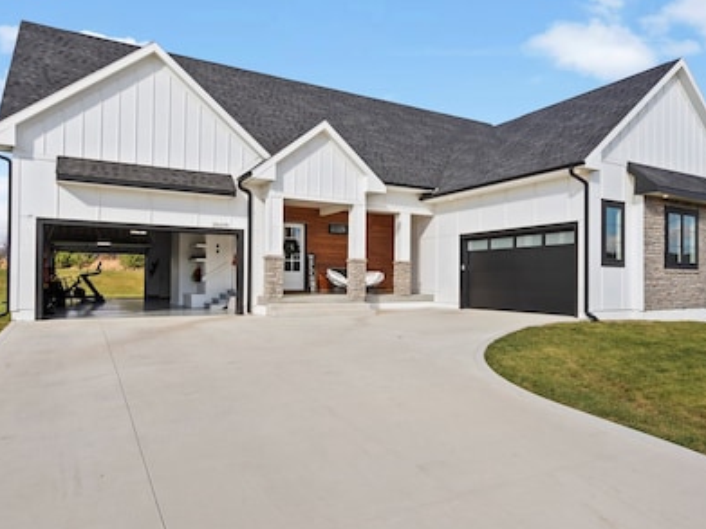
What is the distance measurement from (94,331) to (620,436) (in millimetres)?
10476

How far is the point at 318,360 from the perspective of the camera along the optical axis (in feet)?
26.3

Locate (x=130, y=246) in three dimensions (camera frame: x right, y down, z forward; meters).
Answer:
(-10.55, -0.88, 26.23)

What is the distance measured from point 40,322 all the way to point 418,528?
12651mm

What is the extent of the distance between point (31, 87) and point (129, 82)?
2.46 m

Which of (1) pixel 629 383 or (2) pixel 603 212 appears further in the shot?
(2) pixel 603 212

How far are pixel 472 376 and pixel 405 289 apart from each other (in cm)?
1053

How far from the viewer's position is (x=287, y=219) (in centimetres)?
1840

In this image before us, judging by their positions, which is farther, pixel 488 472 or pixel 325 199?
pixel 325 199

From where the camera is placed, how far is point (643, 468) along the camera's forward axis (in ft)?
12.6

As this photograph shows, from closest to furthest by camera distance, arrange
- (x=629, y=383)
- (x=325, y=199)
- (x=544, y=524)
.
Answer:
(x=544, y=524)
(x=629, y=383)
(x=325, y=199)

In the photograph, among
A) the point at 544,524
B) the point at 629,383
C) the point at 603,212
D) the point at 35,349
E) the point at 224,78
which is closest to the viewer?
the point at 544,524

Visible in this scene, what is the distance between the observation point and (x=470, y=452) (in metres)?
4.25

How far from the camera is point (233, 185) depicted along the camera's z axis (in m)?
15.1

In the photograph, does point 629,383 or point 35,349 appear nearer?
point 629,383

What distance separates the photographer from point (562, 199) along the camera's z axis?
1350 centimetres

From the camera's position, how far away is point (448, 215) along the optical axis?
17.7 metres

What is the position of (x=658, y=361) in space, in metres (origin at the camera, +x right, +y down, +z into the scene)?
(5.07, 1.61, 7.88)

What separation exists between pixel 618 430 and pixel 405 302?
487 inches

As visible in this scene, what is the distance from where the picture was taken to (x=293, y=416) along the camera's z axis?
5.29 meters

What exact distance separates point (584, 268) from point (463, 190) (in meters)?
4.98

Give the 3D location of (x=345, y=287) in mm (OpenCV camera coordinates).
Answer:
(-155, 767, 16931)

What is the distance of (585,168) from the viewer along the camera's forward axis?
12.6 metres
